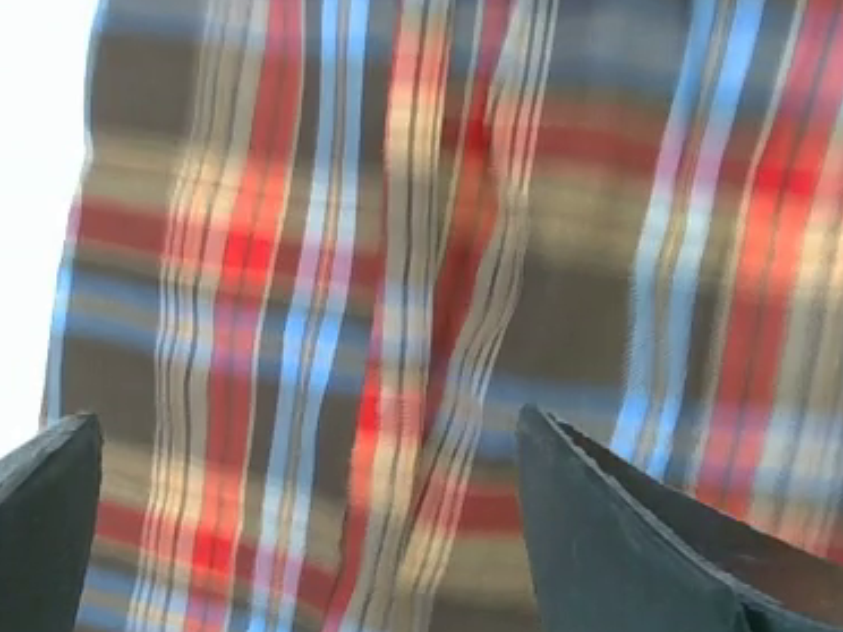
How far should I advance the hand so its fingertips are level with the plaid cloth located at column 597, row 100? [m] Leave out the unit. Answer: 0.148
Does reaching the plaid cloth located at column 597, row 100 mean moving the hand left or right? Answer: right
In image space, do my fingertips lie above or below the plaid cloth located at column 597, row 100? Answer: below
